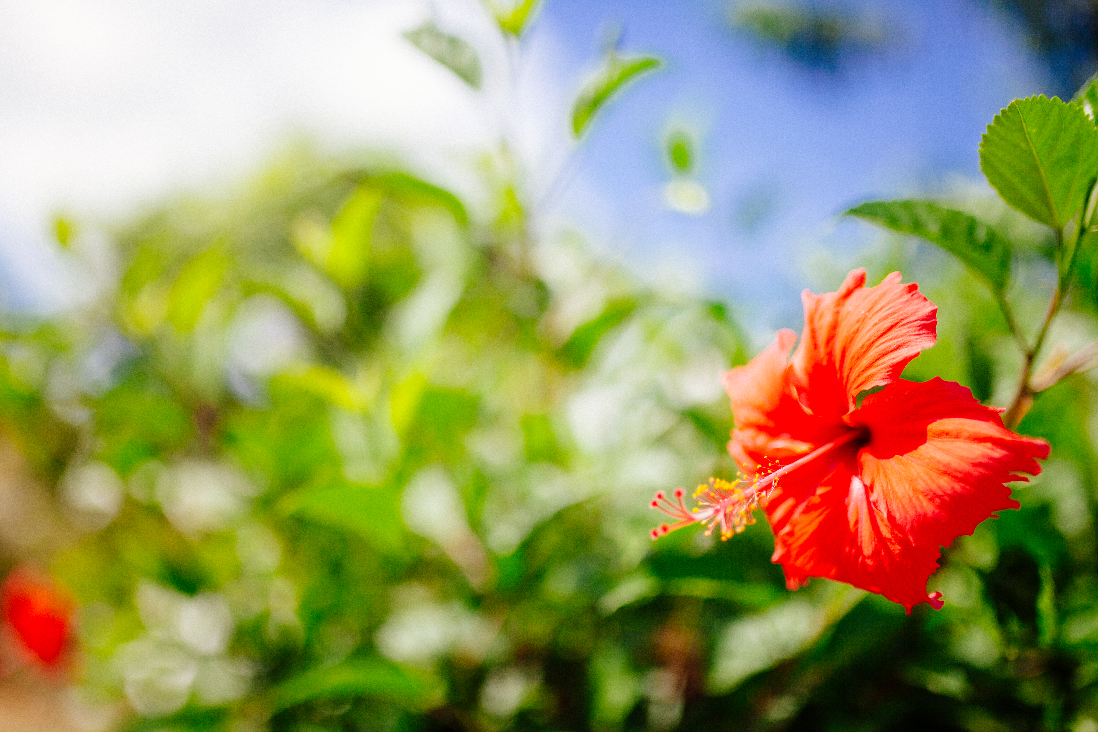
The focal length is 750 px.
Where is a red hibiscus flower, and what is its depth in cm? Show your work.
Location: (860, 453)
Edge pixels: (738, 427), (1034, 473)
Size in the image = √((1034 - 738)² + (473 - 427)²) = 300 px
Physical size ≈ 8.8 cm
Distance = focal length × physical size / size in the image = 750 × 8.8 / 300 = 22.0 cm
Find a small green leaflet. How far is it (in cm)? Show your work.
Location: (948, 235)
Edge pixels: (855, 206), (1011, 263)
Size in the image = √((1011 - 855)² + (263 - 206)²) = 166 px
Physical size ≈ 5.4 cm
Distance = focal length × physical size / size in the image = 750 × 5.4 / 166 = 24.4 cm
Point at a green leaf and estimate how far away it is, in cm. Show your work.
Location: (359, 685)
Edge pixels: (276, 687), (438, 683)
Size in the image = √((438 - 276)² + (687 - 683)²) = 162 px
Physical size ≈ 7.6 cm
Distance = focal length × physical size / size in the image = 750 × 7.6 / 162 = 35.2 cm
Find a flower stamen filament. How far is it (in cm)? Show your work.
Location: (732, 495)
Edge pixels: (651, 532), (864, 436)
Size in the image = √((864 - 651)² + (532 - 436)²) = 234 px
Physical size ≈ 8.2 cm
Distance = focal length × physical size / size in the image = 750 × 8.2 / 234 = 26.3 cm
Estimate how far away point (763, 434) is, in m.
0.252
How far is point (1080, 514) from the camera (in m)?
0.351
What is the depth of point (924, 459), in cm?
20.8
